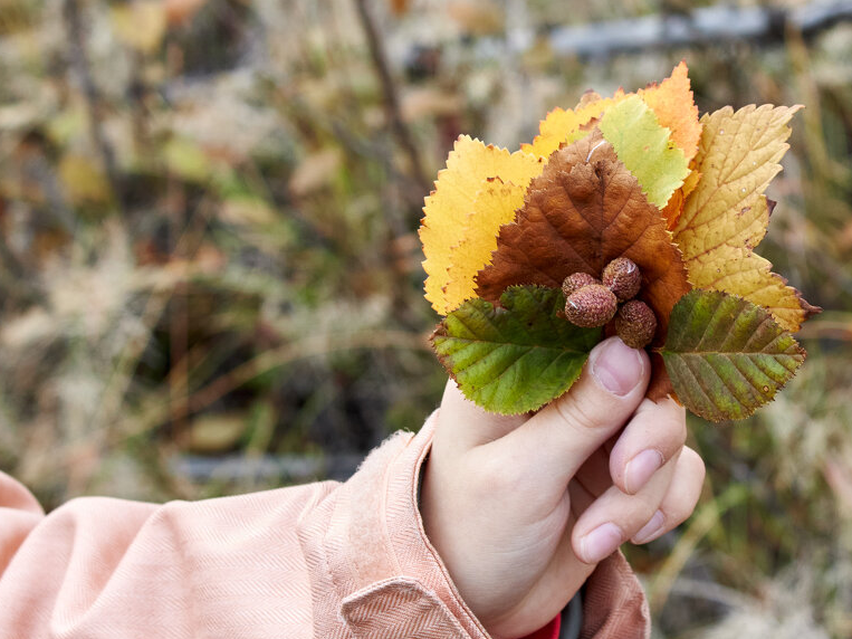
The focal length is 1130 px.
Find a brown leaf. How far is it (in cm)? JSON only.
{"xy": [586, 230], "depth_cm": 33.6}
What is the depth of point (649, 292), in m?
0.343
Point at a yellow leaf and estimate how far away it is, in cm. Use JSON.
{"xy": [737, 209], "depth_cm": 33.2}
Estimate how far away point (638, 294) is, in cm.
34.6
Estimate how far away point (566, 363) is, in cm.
35.4
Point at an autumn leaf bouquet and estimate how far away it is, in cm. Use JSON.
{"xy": [615, 254], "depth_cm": 34.0}
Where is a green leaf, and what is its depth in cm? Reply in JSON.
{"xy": [513, 349], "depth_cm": 34.7}
